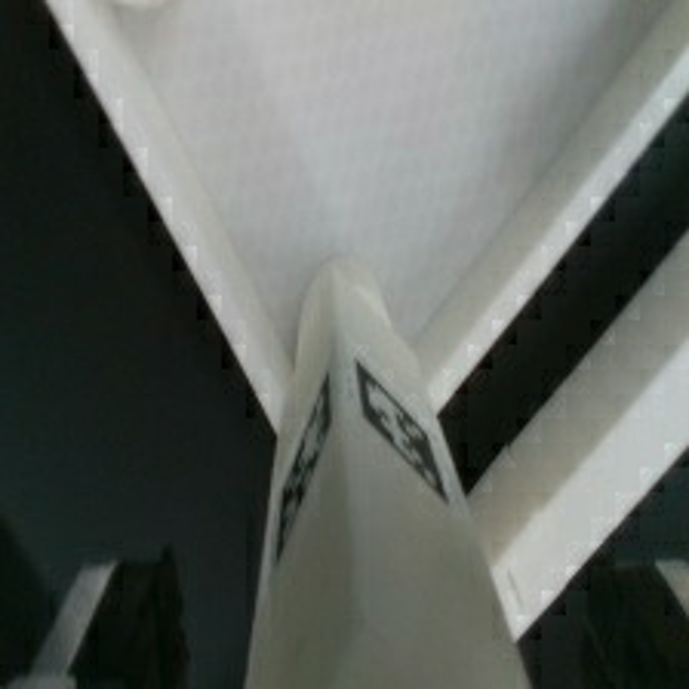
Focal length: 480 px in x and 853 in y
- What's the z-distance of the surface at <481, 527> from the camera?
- approx. 18.3 cm
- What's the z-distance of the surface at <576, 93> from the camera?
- approx. 17.2 cm
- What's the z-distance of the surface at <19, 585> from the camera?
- approx. 19.3 cm
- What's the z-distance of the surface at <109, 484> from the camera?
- approx. 18.8 cm
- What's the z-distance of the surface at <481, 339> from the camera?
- approx. 15.6 cm
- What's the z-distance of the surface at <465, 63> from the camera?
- approx. 16.8 cm
